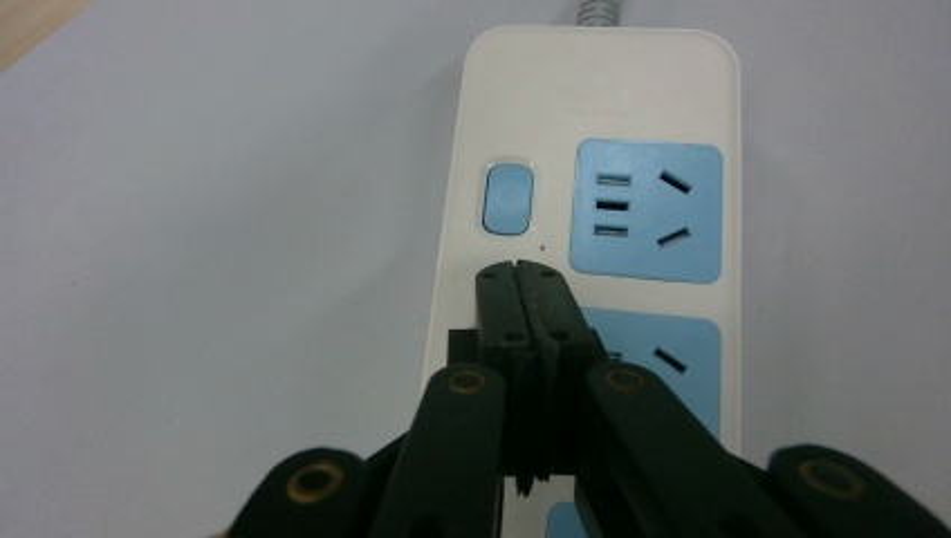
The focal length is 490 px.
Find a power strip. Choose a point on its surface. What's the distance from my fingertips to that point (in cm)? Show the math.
Where the fingertips would meet: at (519, 297), depth ≈ 11.2 cm
Power strip: at (593, 193), depth ≈ 11.9 cm
Forward = object depth − fingertip depth = 11.9 − 11.2 = 0.7 cm
Right of the fingertips ≈ 1.9 cm
Down from the fingertips ≈ -2.5 cm
Distance = √(forward² + right² + down²) = √(0.7² + 1.9² + (-2.5)²) = 3.2 cm
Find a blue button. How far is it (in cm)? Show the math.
Pixel: (505, 211)
Edge pixels: (505, 234), (510, 165)
Span in pixels = √((510 − 505)² + (234 − 165)²) = 69 px
Physical span ≈ 1.8 cm
Depth = focal length × physical span ÷ span in pixels = 490 × 1.8 ÷ 69 = 12.8 cm
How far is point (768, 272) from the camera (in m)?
0.140
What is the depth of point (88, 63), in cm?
18.4
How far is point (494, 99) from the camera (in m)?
0.130
